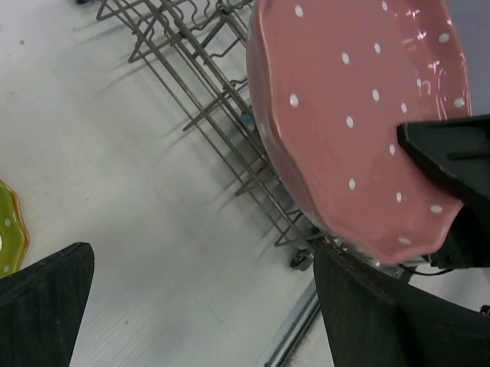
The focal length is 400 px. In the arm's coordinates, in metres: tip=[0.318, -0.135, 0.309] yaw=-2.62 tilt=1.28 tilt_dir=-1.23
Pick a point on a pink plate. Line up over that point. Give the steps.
Pink plate: pixel (354, 51)
Going straight down, the gripper lands at: (54, 313)
Offset right in the image ≈ 0.094 m
Offset up in the image ≈ 0.127 m
Image right, in the arm's axes = (cos(yaw), sin(yaw)) = (cos(-2.62), sin(-2.62)) = (-0.867, -0.498)
Image up, in the arm's axes = (-sin(yaw), cos(yaw)) = (0.498, -0.867)
Move = offset right * image right + offset up * image up = 0.094 * (-0.867, -0.498) + 0.127 * (0.498, -0.867) = (-0.018, -0.157) m
Target = tip + move = (0.318, -0.135) + (-0.018, -0.157) = (0.300, -0.292) m
Distance to move = sqrt((-0.018)^2 + (-0.157)^2) = 0.158 m
Lined up before the move (within 0.02 m)? 0.158 >= 0.02, so no
